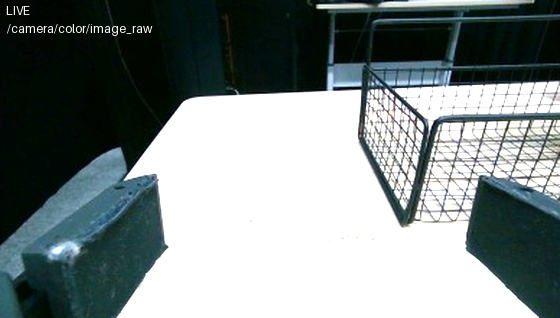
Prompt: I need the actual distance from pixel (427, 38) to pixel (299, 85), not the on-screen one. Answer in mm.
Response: Just about 776 millimeters.

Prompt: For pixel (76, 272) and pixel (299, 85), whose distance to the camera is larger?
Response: Pixel (299, 85) is further away.

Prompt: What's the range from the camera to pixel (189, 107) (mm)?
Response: 469 millimeters, roughly.

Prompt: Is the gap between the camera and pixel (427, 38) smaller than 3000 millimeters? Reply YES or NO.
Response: YES

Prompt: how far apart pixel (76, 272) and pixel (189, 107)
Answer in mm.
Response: It comes to 437 millimeters.

